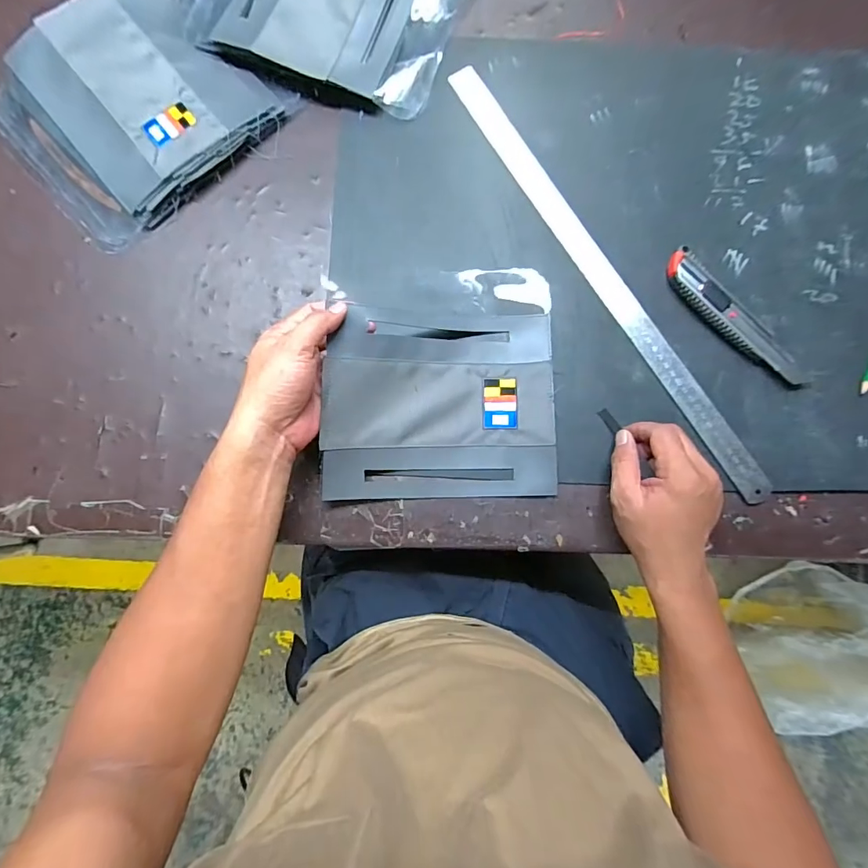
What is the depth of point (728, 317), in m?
0.434
